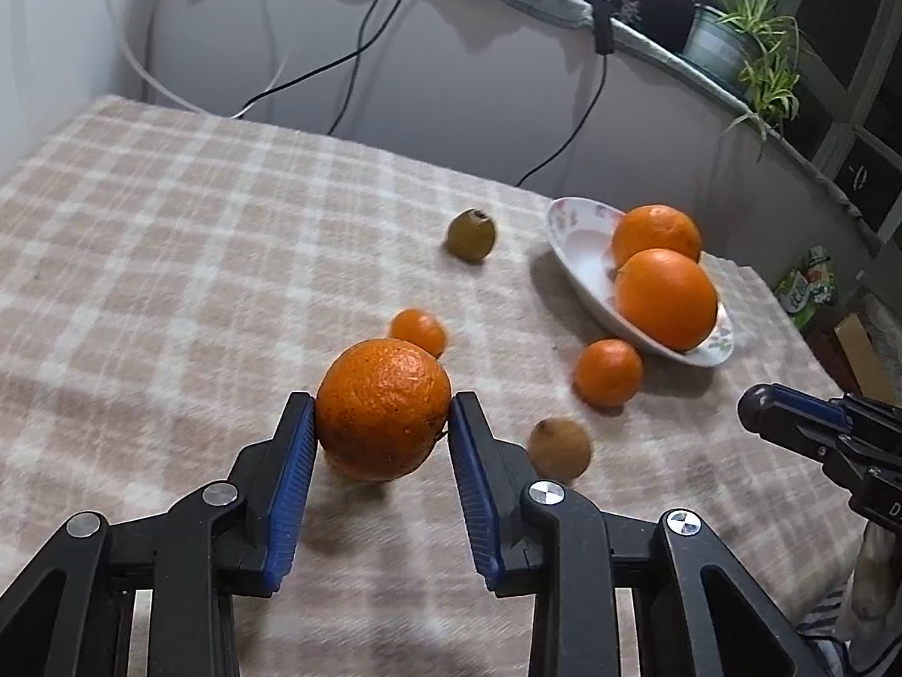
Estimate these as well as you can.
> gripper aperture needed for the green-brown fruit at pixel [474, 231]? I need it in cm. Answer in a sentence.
The width of the green-brown fruit at pixel [474, 231] is 3.1 centimetres.
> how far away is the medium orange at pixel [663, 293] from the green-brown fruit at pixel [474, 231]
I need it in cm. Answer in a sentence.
The actual distance between the green-brown fruit at pixel [474, 231] and the medium orange at pixel [663, 293] is close to 12.7 centimetres.
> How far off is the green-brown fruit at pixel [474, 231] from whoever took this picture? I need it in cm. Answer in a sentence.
The estimated depth of the green-brown fruit at pixel [474, 231] from the camera is 28.7 centimetres.
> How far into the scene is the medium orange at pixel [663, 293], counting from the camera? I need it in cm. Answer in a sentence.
The z-distance from the camera to the medium orange at pixel [663, 293] is 24.9 centimetres.
